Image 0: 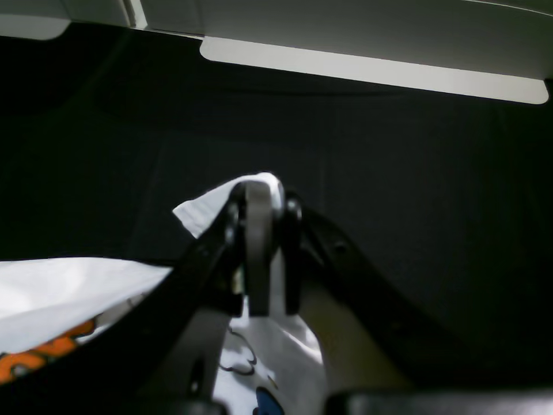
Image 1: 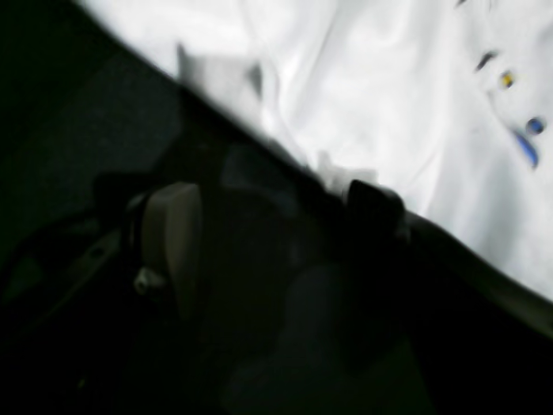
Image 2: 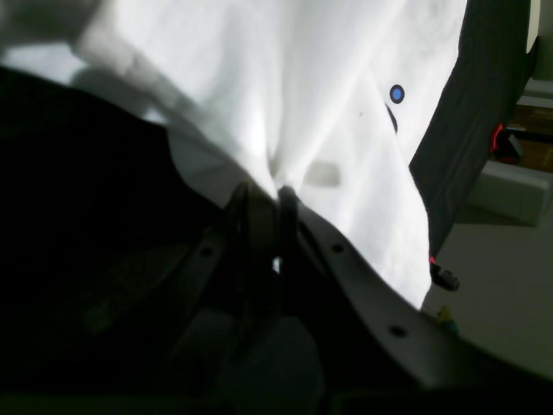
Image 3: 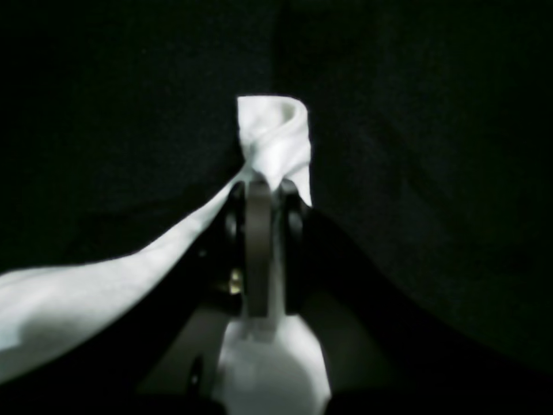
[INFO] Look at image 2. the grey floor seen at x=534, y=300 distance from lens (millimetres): 1511
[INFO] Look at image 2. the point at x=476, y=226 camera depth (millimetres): 1765
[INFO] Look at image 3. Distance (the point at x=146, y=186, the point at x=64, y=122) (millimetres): 36
